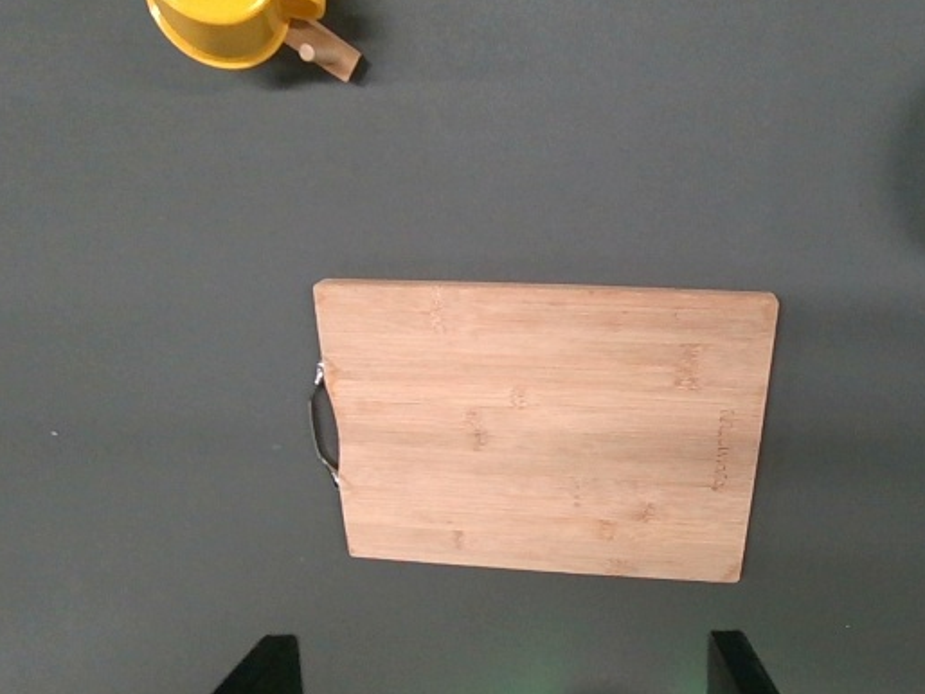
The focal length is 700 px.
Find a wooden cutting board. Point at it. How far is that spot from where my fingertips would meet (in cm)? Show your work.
Where the fingertips would meet: pixel (506, 677), depth ≈ 16.4 cm
Wooden cutting board: pixel (542, 428), depth ≈ 53.1 cm
Ahead = object depth - fingertip depth = 53.1 - 16.4 = 36.7 cm
Right of the fingertips ≈ 0.4 cm
Down from the fingertips ≈ -5.1 cm
Straight-line distance = √(ahead² + right² + down²) = √(36.7² + 0.4² + (-5.1)²) = 37.1 cm
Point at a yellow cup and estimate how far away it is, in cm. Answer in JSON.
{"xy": [227, 20], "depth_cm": 36.0}
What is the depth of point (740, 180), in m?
0.459
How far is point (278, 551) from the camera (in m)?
0.614
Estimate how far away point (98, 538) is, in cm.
63.0
